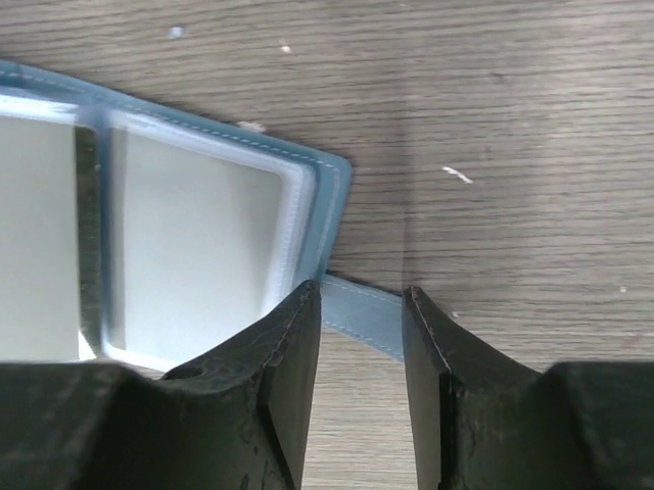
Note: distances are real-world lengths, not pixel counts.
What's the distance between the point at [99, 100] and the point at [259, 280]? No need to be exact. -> 73 mm
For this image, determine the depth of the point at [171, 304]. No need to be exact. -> 166 mm
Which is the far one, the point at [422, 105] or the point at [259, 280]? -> the point at [259, 280]
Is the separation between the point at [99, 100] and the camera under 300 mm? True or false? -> true
